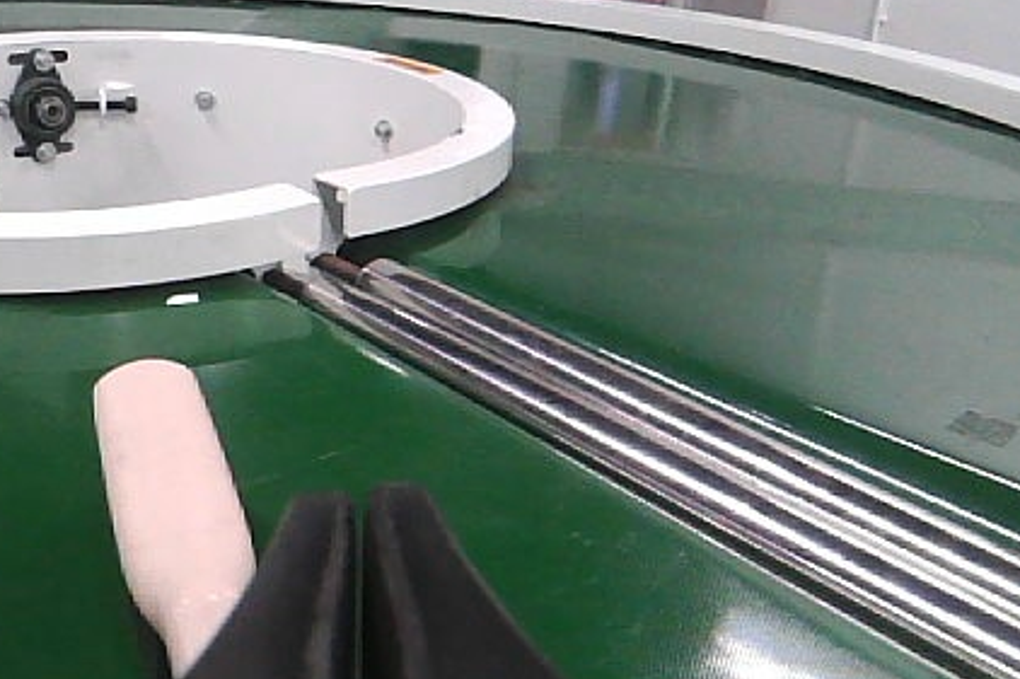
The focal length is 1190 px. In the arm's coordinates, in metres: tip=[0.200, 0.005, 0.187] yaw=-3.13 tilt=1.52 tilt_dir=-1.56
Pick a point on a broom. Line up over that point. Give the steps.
Broom: pixel (170, 498)
Going straight down, the gripper lands: below the picture
Offset right in the picture: about -0.045 m
Offset up in the picture: about 0.201 m
Picture right, in the arm's axes = (cos(yaw), sin(yaw)) = (cos(-3.13), sin(-3.13)) = (-1.000, -0.012)
Picture up, in the arm's axes = (-sin(yaw), cos(yaw)) = (0.012, -1.000)
Move = offset right * picture right + offset up * picture up = -0.045 * (-1.000, -0.012) + 0.201 * (0.012, -1.000) = (0.047, -0.200) m
Target = tip + move = (0.200, 0.005) + (0.047, -0.200) = (0.247, -0.195) m
Distance to move = sqrt(0.047^2 + (-0.200)^2) = 0.205 m
Lined up already (within 0.02 m)? 0.205 >= 0.02, so no
